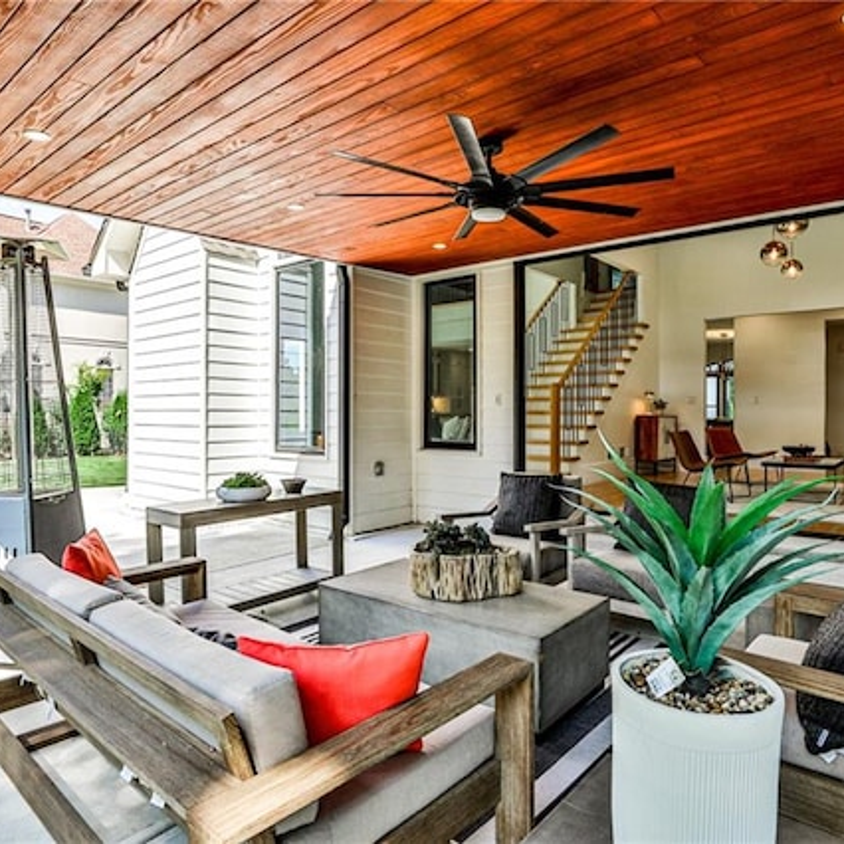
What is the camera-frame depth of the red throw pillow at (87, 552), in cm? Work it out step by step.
Edges: (88, 530), (120, 580)
Physical size parallel to the image plane: about 22.4 cm
Apparent size = sqrt((120 - 88)^2 + (580 - 530)^2) = 59 px
Focal length: about 630 px
Distance = focal length * physical size / apparent size = 630 * 22.4 / 59 = 239.2 cm
